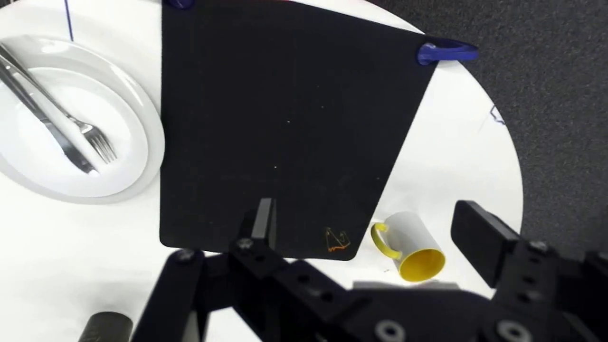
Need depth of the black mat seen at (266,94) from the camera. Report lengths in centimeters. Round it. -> Somewhere near 48 cm.
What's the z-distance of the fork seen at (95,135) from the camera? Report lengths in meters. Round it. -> I'd say 0.47 m.
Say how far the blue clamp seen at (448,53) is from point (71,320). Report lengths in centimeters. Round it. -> I'd say 81 cm.
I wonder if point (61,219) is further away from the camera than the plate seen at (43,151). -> yes
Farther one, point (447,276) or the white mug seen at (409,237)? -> Point (447,276), I'd say.
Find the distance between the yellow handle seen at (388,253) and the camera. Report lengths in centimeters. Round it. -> Maybe 59 cm.
